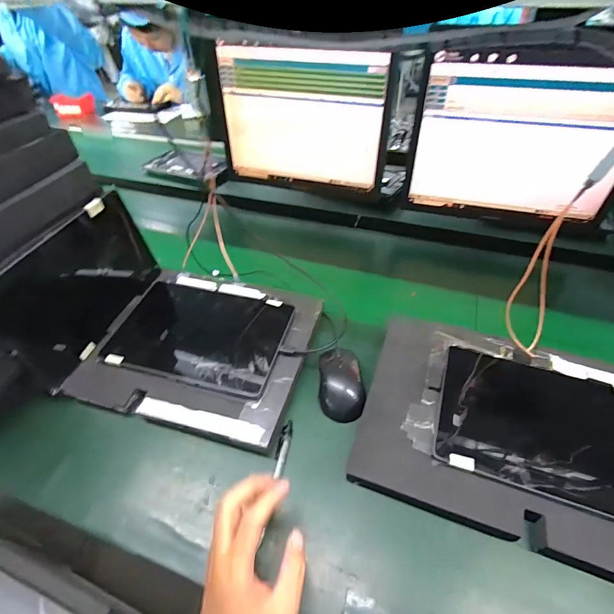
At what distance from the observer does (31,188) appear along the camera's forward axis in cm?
43.9

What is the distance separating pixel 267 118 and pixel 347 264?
366 millimetres

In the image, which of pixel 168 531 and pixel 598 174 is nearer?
pixel 598 174

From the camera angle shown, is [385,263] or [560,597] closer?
[560,597]

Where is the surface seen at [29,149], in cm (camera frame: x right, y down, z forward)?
(-33.8, -19.2, 43.7)

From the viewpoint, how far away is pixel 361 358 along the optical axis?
1.779 feet

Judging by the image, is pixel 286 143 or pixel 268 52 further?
pixel 286 143

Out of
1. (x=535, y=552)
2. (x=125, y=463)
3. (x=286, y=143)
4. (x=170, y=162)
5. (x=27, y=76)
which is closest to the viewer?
(x=535, y=552)

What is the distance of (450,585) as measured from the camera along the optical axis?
36.0 centimetres

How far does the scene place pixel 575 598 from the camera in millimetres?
349

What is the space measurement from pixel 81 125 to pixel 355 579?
1.797 metres

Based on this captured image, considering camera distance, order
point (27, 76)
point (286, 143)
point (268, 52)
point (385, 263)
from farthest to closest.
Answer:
1. point (27, 76)
2. point (385, 263)
3. point (286, 143)
4. point (268, 52)

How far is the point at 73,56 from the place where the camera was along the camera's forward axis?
5.161 ft

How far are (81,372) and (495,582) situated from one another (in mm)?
560

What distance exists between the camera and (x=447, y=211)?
2.452ft

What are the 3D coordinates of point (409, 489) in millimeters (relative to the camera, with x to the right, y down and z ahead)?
(114, 205, 402)

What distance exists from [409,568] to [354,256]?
0.637m

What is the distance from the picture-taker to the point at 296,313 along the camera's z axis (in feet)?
1.869

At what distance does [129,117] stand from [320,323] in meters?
1.433

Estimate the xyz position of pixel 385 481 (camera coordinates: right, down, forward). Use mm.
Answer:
(90, 199, 410)

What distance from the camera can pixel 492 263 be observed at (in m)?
0.716

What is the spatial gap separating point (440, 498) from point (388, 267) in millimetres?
556

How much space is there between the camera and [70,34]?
1525mm
